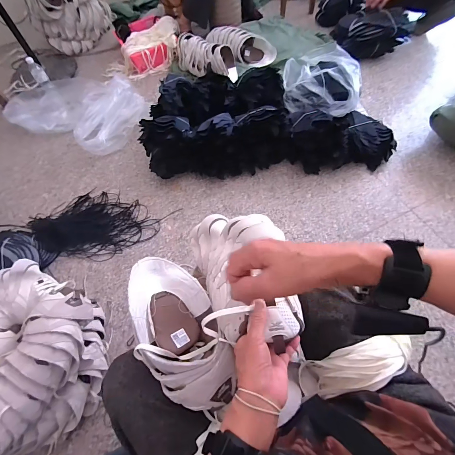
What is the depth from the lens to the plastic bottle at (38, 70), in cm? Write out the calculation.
Opposite edges: (28, 56), (44, 83)
Real size parallel to the image plane ≈ 16.6 cm
Size in pixels = √((44 − 28)² + (83 − 56)²) = 31 px
Focal length ≈ 270 px
Depth = focal length × real size / size in pixels = 270 × 16.6 / 31 = 144.6 cm
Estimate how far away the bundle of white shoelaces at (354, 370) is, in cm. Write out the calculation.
Opposite edges: (301, 389), (412, 351)
Real size parallel to the image plane ≈ 18.8 cm
Size in pixels = √((412 − 301)² + (389 − 351)²) = 117 px
Depth = focal length × real size / size in pixels = 270 × 18.8 / 117 = 43.4 cm
